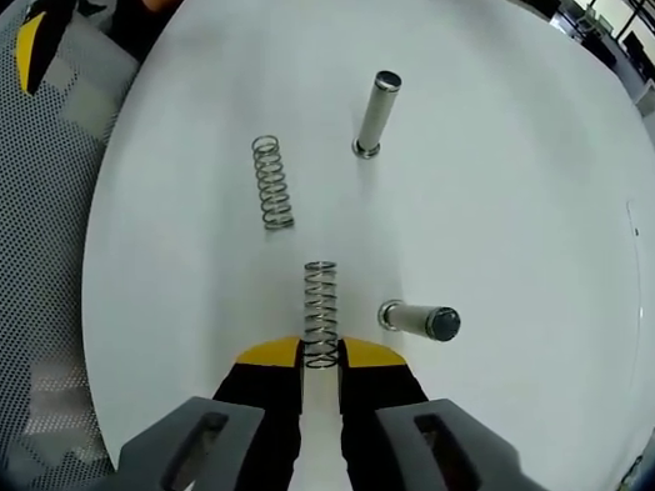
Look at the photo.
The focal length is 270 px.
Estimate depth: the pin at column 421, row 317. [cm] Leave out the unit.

8.3

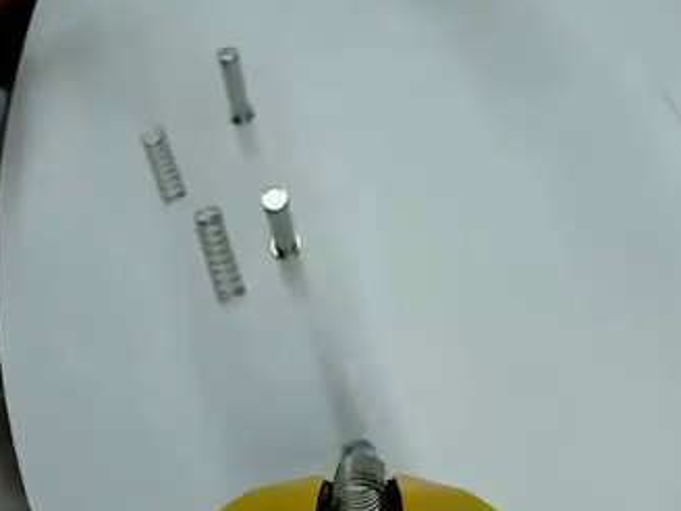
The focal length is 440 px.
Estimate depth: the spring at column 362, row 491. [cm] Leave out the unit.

10.9

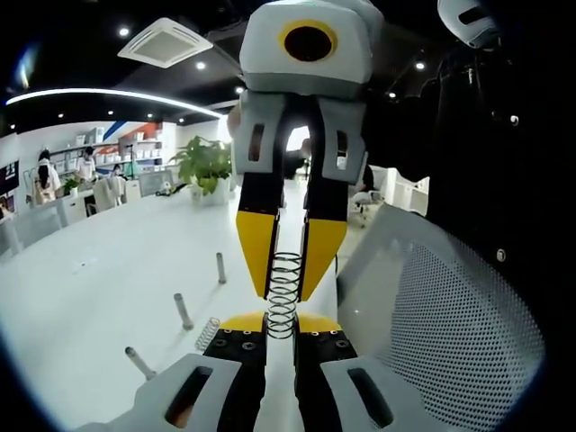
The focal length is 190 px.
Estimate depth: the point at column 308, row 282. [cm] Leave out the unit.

9.5

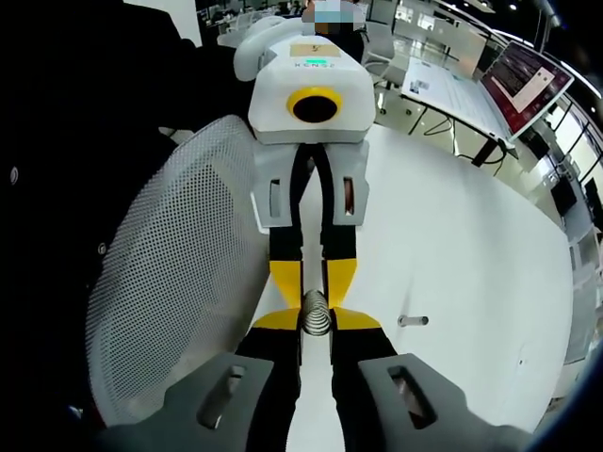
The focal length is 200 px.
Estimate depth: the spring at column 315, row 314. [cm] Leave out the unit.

10.8

